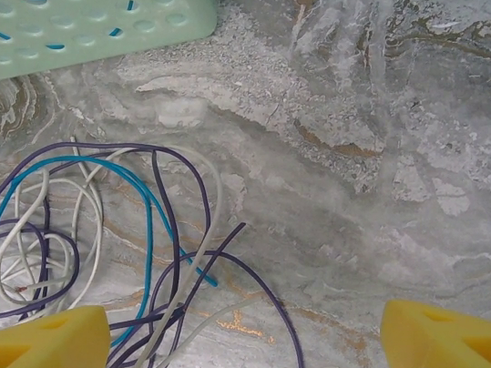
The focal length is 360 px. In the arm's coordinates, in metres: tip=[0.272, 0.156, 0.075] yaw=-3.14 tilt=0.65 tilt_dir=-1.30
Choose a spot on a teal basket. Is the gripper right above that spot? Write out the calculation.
Teal basket: pixel (22, 20)
Spot straight below the gripper: (273, 292)
Gap right in the picture ≈ -0.089 m
Gap up in the picture ≈ 0.109 m
Picture right, in the arm's axes = (cos(yaw), sin(yaw)) = (cos(-3.14), sin(-3.14)) = (-1.000, -0.002)
Picture up, in the arm's axes = (-sin(yaw), cos(yaw)) = (0.002, -1.000)
Move = gap right × picture right + gap up × picture up = -0.089 × (-1.000, -0.002) + 0.109 × (0.002, -1.000) = (0.089, -0.109) m
New position = tip + move = (0.272, 0.156) + (0.089, -0.109) = (0.361, 0.047) m
Length of the move = √(0.089² + (-0.109)²) = 0.141 m
Lined up (within 0.02 m)? 0.141 ≥ 0.02, so no
